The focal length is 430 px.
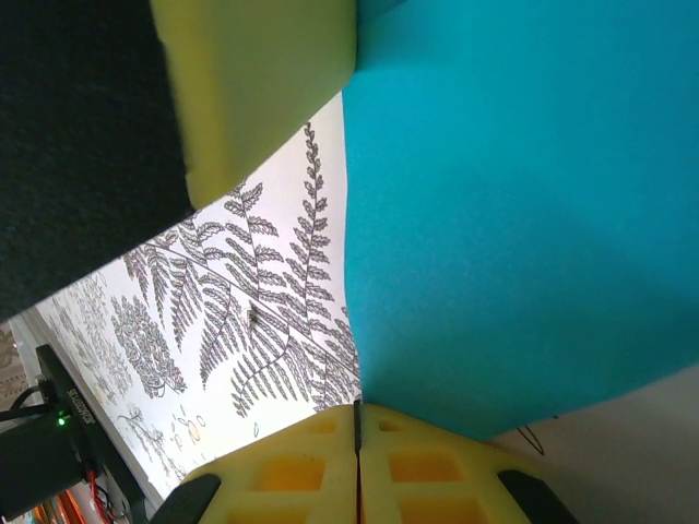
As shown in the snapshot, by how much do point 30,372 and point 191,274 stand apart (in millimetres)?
554

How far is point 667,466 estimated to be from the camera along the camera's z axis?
0.05 m

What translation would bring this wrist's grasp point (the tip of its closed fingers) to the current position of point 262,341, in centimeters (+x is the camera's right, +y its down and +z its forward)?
(-2.6, -1.4, 2.2)

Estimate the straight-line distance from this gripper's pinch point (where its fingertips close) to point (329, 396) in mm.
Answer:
11

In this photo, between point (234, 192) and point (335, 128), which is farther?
point (234, 192)

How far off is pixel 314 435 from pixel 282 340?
37 millimetres

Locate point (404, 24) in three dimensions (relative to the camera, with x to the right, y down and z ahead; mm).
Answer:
(8, -34, 61)

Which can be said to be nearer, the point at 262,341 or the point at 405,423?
the point at 405,423

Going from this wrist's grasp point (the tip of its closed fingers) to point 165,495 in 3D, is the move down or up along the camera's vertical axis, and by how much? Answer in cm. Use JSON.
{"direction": "down", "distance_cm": 10.0}

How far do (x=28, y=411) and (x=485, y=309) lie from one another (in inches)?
16.07

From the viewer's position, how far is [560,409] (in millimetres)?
62

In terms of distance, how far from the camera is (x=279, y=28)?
0.155 feet

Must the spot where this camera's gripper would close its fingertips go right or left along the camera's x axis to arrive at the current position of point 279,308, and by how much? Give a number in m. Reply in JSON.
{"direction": "left", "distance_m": 0.019}

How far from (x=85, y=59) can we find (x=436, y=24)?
4.4 centimetres

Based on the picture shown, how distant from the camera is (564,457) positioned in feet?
0.21

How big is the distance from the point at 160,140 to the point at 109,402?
29.5cm

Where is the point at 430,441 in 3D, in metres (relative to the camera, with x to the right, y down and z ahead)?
(0.013, 0.031, 0.072)

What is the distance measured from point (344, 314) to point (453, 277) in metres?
0.03

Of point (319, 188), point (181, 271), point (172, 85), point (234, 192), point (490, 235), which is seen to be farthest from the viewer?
point (181, 271)

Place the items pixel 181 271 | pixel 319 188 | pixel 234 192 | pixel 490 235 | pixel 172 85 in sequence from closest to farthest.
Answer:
pixel 172 85
pixel 490 235
pixel 319 188
pixel 234 192
pixel 181 271

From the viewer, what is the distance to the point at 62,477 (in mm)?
320

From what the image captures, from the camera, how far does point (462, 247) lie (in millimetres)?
65

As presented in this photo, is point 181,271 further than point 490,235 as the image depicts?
Yes

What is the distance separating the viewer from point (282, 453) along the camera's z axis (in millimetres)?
70

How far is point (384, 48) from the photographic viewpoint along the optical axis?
0.212 feet

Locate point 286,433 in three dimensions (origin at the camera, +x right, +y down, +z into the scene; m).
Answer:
(-0.012, 0.031, 0.076)

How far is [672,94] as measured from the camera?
0.04 metres
